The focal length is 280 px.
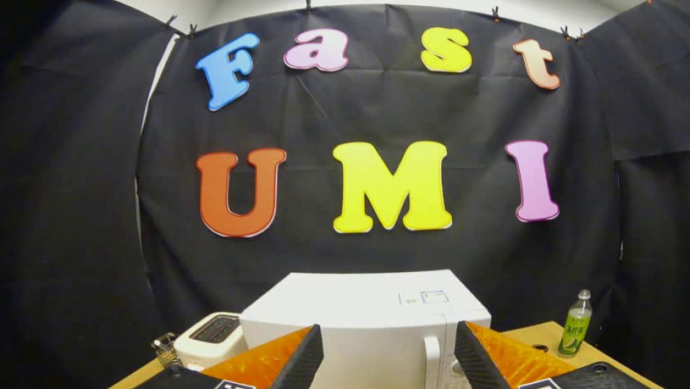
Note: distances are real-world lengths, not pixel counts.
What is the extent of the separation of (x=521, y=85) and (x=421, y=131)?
1.444 ft

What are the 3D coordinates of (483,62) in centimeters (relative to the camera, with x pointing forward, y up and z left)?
(77.8, 55.8, -46.7)

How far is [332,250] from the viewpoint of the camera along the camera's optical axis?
0.754 m

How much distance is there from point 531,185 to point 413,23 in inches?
31.28

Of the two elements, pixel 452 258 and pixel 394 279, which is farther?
pixel 452 258

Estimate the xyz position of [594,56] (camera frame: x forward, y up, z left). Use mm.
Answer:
(614, 709, -988)

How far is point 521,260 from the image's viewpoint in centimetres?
66.3

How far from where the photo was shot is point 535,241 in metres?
0.659

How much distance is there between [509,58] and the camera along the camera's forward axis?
0.754 meters

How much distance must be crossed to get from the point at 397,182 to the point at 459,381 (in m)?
0.595

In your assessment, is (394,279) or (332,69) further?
(332,69)

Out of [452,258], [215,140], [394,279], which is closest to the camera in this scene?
[394,279]

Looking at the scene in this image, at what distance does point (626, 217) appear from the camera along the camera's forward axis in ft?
1.814

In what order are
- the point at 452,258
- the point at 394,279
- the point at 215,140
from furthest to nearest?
the point at 215,140 → the point at 452,258 → the point at 394,279

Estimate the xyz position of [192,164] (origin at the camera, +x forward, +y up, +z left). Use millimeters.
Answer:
(788, 115, 506)

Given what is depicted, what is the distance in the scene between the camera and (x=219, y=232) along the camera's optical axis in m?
0.762

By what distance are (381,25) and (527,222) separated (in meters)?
0.939

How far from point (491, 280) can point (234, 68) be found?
1.180 meters

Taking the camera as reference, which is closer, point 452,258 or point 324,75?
point 452,258

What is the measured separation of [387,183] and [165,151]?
76.7 cm

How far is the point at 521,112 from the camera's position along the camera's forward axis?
2.372 ft

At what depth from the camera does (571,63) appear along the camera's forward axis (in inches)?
27.29

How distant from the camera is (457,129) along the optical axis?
0.764 metres
